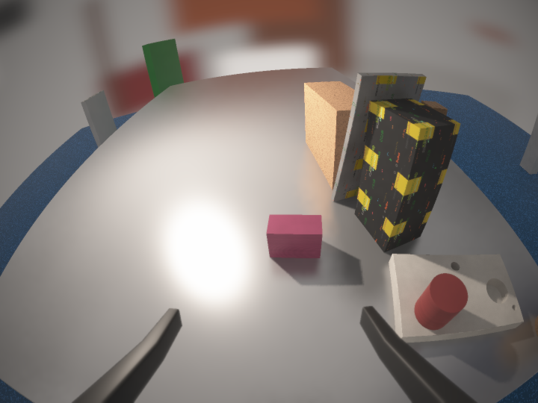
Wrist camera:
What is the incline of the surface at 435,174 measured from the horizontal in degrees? roughly 90°
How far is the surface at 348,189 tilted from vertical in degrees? roughly 12°
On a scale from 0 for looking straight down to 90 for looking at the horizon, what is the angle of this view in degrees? roughly 50°
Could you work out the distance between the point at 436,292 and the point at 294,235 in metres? roughly 0.17 m
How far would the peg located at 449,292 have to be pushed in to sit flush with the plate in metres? roughly 0.04 m
